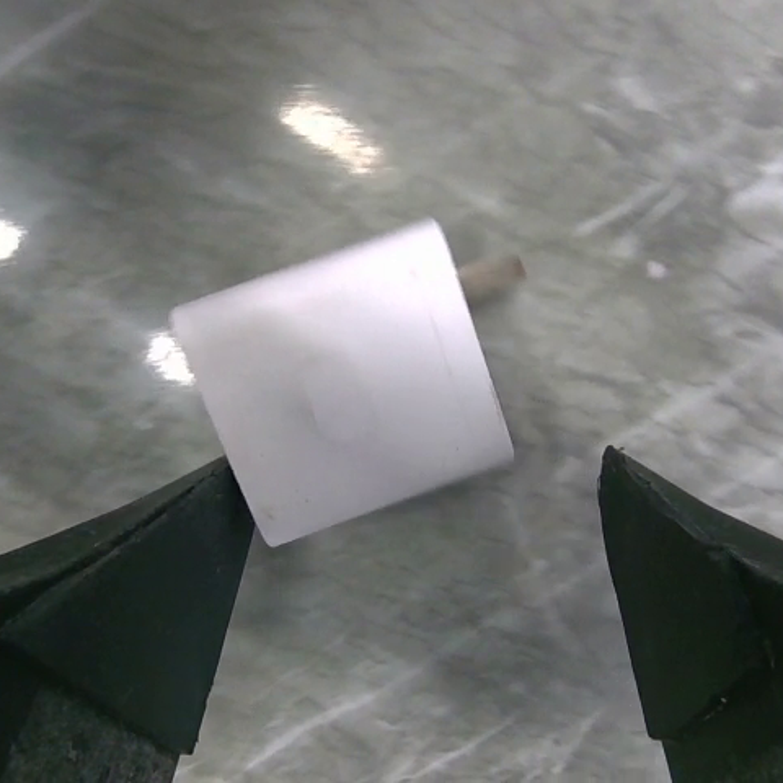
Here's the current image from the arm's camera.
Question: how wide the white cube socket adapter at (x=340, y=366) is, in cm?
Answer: Approximately 5.2 cm.

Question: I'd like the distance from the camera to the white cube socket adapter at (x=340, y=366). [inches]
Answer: Close to 4.8 in.

